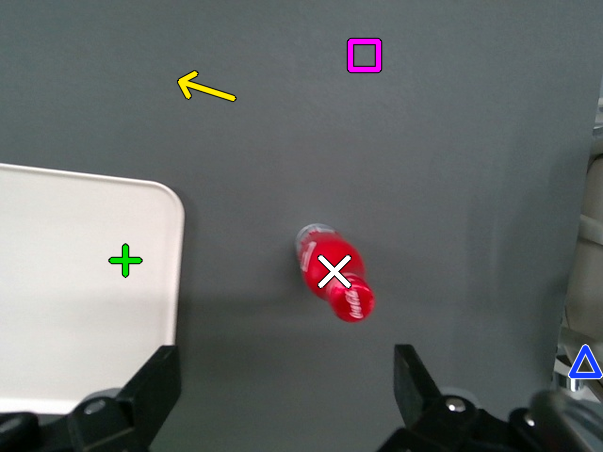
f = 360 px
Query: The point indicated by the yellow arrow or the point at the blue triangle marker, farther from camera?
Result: the point at the blue triangle marker
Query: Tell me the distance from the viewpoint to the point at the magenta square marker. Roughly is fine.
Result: 39 cm
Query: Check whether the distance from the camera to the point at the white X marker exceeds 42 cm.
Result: no
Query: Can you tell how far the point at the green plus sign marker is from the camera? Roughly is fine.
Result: 39 cm
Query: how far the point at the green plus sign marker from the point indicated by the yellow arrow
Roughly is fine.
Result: 20 cm
